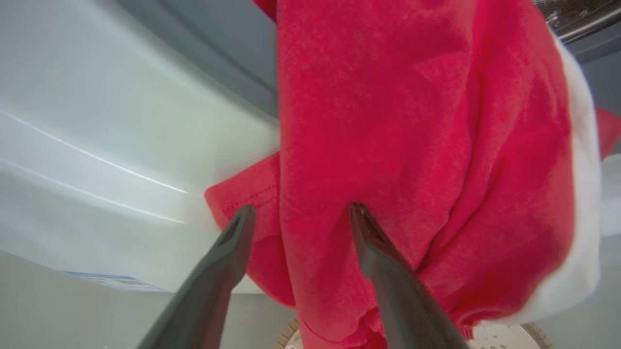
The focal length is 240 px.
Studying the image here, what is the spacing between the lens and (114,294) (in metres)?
0.341

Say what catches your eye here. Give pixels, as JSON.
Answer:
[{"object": "red fabric", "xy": [388, 121]}, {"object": "blue label", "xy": [111, 281]}]

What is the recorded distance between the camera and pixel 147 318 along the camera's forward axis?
1.086 feet
